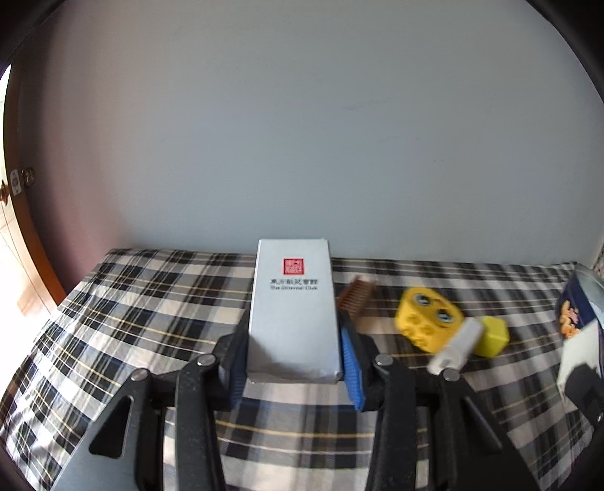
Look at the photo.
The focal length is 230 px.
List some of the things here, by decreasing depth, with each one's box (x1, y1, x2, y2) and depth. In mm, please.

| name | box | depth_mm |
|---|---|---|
| brown comb | [336, 276, 376, 323] | 213 |
| yellow toy block | [395, 287, 464, 354] | 161 |

